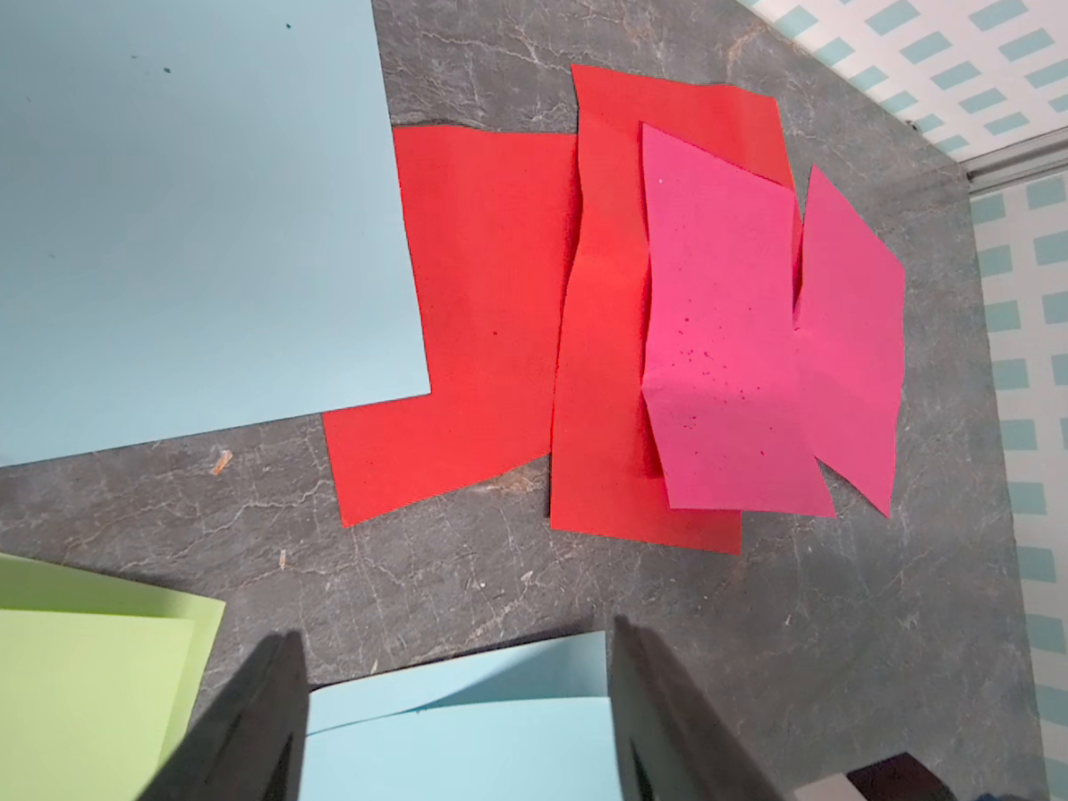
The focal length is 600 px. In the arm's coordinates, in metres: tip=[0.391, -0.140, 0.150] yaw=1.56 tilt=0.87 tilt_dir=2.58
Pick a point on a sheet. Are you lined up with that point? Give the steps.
Sheet: at (485, 186)
Going straight down, the gripper lands at: (242, 575)
Error right in the image ≈ 0.099 m
Error up in the image ≈ 0.158 m
Image right, in the arm's axes = (cos(yaw), sin(yaw)) = (cos(1.56), sin(1.56)) = (0.011, 1.000)
Image up, in the arm's axes = (-sin(yaw), cos(yaw)) = (-1.000, 0.011)
Move = error right · image right + error up · image up = 0.099 · (0.011, 1.000) + 0.158 · (-1.000, 0.011) = (-0.157, 0.101) m
New position = tip + move = (0.391, -0.140) + (-0.157, 0.101) = (0.234, -0.039) m
Distance to move = √((-0.157)² + 0.101²) = 0.187 m
Lined up (within 0.02 m)? 0.187 ≥ 0.02, so no
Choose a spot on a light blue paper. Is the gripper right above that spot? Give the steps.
Light blue paper: at (199, 294)
Going straight down, the gripper lands at: (242, 575)
Error right in the image ≈ -0.022 m
Error up in the image ≈ 0.090 m
Image right, in the arm's axes = (cos(yaw), sin(yaw)) = (cos(1.56), sin(1.56)) = (0.011, 1.000)
Image up, in the arm's axes = (-sin(yaw), cos(yaw)) = (-1.000, 0.011)
Move = error right · image right + error up · image up = -0.022 · (0.011, 1.000) + 0.090 · (-1.000, 0.011) = (-0.090, -0.021) m
New position = tip + move = (0.391, -0.140) + (-0.090, -0.021) = (0.301, -0.161) m
Distance to move = √((-0.090)² + (-0.021)²) = 0.092 m
Lined up (within 0.02 m)? 0.092 ≥ 0.02, so no
